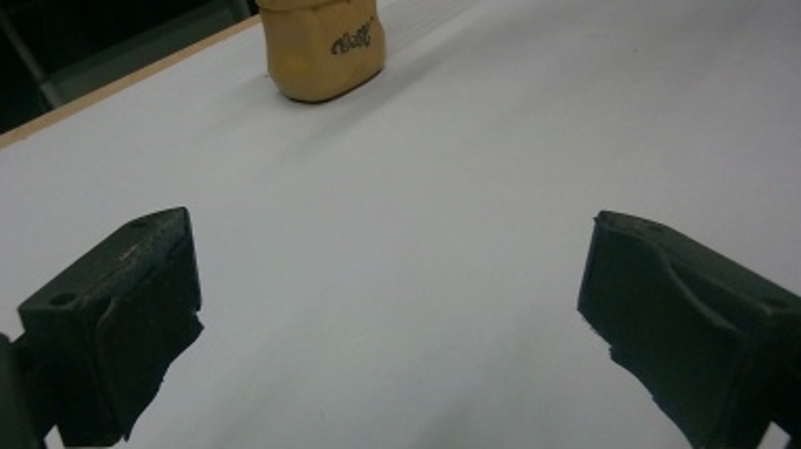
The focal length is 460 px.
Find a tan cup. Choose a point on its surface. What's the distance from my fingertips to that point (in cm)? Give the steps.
Where the fingertips would meet: pixel (398, 258), depth ≈ 11.2 cm
Tan cup: pixel (325, 36), depth ≈ 28.0 cm
Forward = object depth - fingertip depth = 28.0 - 11.2 = 16.8 cm
Right of the fingertips ≈ -3.0 cm
Down from the fingertips ≈ -13.5 cm
Distance = √(forward² + right² + down²) = √(16.8² + (-3.0)² + (-13.5)²) = 21.8 cm
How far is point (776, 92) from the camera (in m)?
0.230
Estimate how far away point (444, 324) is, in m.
0.164
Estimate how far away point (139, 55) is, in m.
1.580
